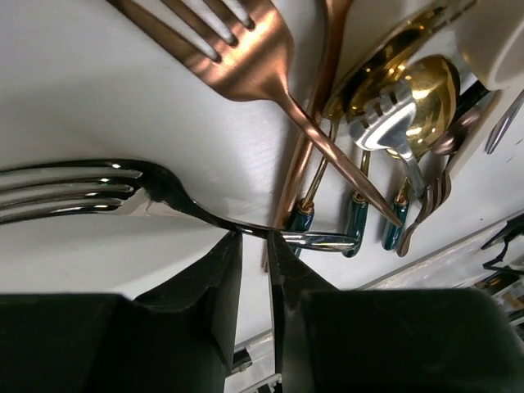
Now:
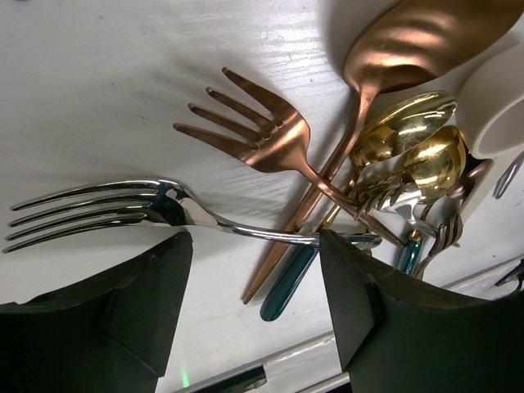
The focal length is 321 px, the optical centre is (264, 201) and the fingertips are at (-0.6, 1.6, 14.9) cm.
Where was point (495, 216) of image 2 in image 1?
[484, 174]
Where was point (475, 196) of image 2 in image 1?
[468, 148]
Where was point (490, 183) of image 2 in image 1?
[484, 133]
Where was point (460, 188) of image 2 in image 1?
[449, 141]
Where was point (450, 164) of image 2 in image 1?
[437, 110]
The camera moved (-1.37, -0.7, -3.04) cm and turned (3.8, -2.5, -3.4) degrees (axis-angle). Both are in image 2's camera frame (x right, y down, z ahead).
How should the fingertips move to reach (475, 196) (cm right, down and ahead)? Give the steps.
Match in image 1: (468, 148)
Lens distortion: small
With the camera's turn undone = (468, 148) rotated by (-3.8, 2.5, 3.4) degrees = (489, 181)
Shift in y = 181 − 196 = -15 px
Pixels from centre = 181 − 201 = -20 px
Depth = (focal length × move down − pixels from centre × move ahead) / shift = (321 × (-0.7) − (-20) × (-3.04)) / (-15) = (-224.7 − 60.8) / (-15) = -285.5 / (-15) = 19.0 cm
Right of the camera = (x − centre x) × depth / focal length = (475 − 264) × 19.0 / 321 = 12.5 cm
Down from the camera = (y − centre y) × depth / focal length = (196 − 201) × 19.0 / 321 = -0.3 cm
From the fingertips = (right, down, depth) − fingertips = (12.5, -0.3, 19.0) − (-0.6, 1.6, 14.9) = (13.1, -1.9, 4.1) cm
Would the fingertips close on that exact spot? no
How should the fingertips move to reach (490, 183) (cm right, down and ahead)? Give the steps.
Match in image 1: (484, 133)
Lens distortion: small
With the camera's turn undone = (484, 133) rotated by (-3.8, 2.5, 3.4) degrees = (506, 167)
Shift in x = 506 − 490 = 16 px
Pixels from centre = 506 − 264 = 242 px
Depth = (focal length × move right − pixels from centre × move ahead) / shift = (321 × (-1.37) − 242 × (-3.04)) / 16 = (-439.77 − (-735.68)) / 16 = 295.91 / 16 = 18.5 cm
Right of the camera ≈ 13.2 cm
Down from the camera ≈ -1.0 cm
From the fingertips = (right, down, depth) − fingertips = (13.2, -1.0, 18.5) − (-0.6, 1.6, 14.9) = (13.8, -2.6, 3.6) cm
Would the fingertips close on that exact spot? no
